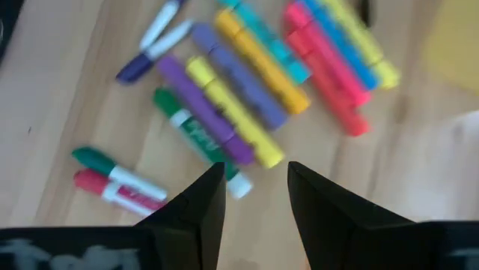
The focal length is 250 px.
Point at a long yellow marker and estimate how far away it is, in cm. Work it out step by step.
Position in the image: (268, 153)
Opposite edges: (190, 59), (277, 164)
Span in pixels = sqrt((277 - 190)**2 + (164 - 59)**2) = 136 px
Real span ~ 11.9 cm
Distance from the camera = focal length * real span / span in pixels = 250 * 11.9 / 136 = 21.9 cm
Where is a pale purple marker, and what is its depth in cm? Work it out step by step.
Position in the image: (218, 127)
Opposite edges: (162, 58), (248, 163)
Span in pixels = sqrt((248 - 162)**2 + (163 - 58)**2) = 136 px
Real span ~ 11.9 cm
Distance from the camera = focal length * real span / span in pixels = 250 * 11.9 / 136 = 21.9 cm
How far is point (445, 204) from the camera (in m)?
0.249
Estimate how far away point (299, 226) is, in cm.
9.4
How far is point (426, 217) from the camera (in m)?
0.246
